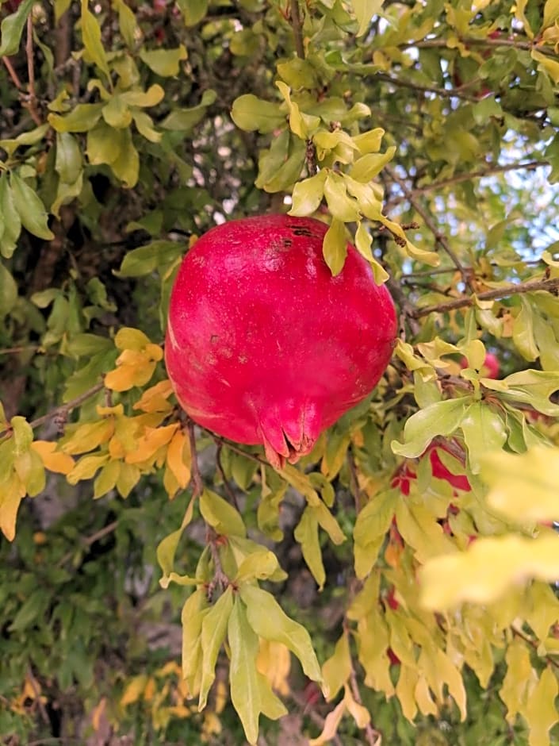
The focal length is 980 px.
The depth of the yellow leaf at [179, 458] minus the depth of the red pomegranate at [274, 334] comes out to 7.3 cm.
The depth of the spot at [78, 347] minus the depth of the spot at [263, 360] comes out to 11.9 cm.
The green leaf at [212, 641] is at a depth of 38.9 cm.
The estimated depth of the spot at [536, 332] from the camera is 42.2 cm.
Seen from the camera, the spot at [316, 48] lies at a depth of 43.8 cm.
